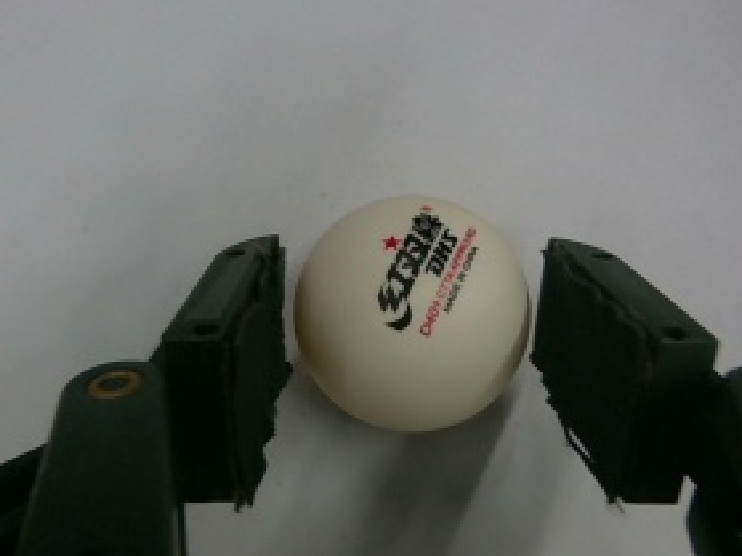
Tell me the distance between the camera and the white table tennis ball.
76 millimeters.
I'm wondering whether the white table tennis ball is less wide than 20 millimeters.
No.
